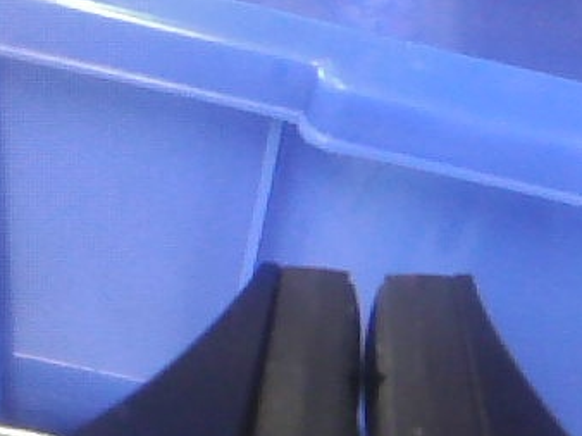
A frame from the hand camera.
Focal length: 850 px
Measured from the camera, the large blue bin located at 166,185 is 20.1 centimetres away.
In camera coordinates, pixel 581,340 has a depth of 21.2 centimetres.
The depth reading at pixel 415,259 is 20.2 centimetres.
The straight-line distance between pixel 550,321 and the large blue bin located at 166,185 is 9.9 centimetres.
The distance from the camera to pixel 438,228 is 19.3 centimetres.
